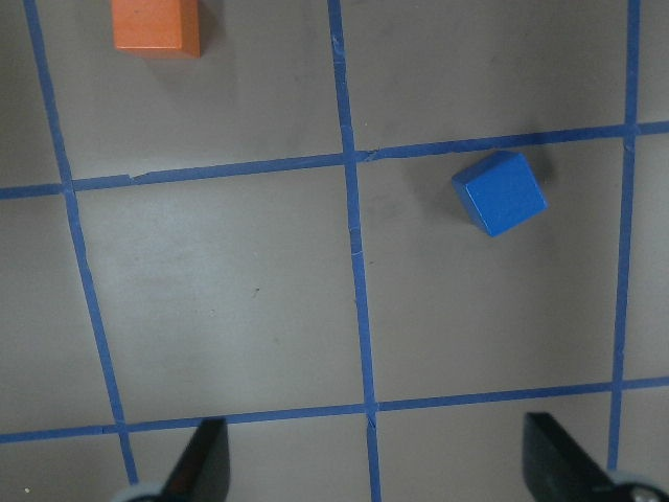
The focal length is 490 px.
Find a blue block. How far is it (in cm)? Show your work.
Position in the image: (498, 190)
Edge pixels: (482, 160), (517, 224)
Size in pixels = √((517 - 482)² + (224 - 160)²) = 73 px
Physical size ≈ 5.9 cm
Distance = focal length × physical size / size in pixels = 490 × 5.9 / 73 = 39.6 cm
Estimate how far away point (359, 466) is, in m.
0.486
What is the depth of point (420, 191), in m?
0.421
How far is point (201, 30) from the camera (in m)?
0.391
